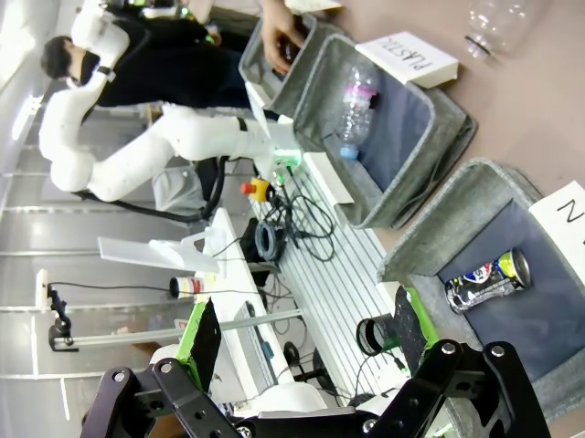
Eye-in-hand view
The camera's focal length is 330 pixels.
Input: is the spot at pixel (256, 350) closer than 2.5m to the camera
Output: Yes.
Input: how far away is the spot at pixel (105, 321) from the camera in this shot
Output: 2.416m.
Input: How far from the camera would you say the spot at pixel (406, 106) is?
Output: 0.495m.
